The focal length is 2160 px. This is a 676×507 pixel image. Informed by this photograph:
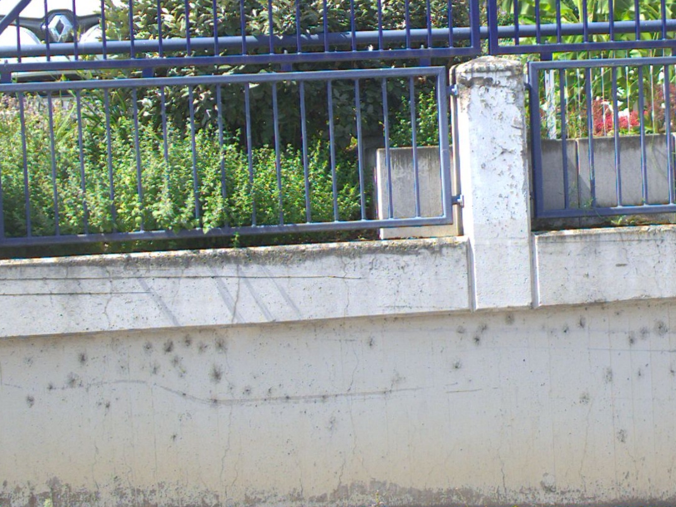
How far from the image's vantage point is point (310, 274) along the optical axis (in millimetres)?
10100

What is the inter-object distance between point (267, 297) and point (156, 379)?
0.65 m

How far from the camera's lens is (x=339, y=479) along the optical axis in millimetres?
10279

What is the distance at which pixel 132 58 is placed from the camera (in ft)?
34.0

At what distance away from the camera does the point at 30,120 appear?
466 inches

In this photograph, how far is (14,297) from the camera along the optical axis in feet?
32.6

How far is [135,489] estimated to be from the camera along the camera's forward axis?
10136mm

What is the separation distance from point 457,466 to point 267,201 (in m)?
1.55

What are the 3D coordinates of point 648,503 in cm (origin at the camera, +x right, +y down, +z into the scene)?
(150, 120, 1041)

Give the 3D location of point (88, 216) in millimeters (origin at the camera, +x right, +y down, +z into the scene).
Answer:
(-1167, -173, 10118)

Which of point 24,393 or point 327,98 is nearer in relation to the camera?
point 24,393

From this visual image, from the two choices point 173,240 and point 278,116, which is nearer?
point 173,240

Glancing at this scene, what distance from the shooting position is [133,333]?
394 inches

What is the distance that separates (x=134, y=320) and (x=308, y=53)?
1588 millimetres

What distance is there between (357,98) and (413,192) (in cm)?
65

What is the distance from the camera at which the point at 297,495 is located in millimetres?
10233

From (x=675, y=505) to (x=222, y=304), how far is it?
2405 mm

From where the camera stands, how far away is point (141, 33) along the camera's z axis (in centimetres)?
1125

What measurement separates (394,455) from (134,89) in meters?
2.10

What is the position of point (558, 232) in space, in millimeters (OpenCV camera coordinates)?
(1077, -102, 10533)

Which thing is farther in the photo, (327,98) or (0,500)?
(327,98)
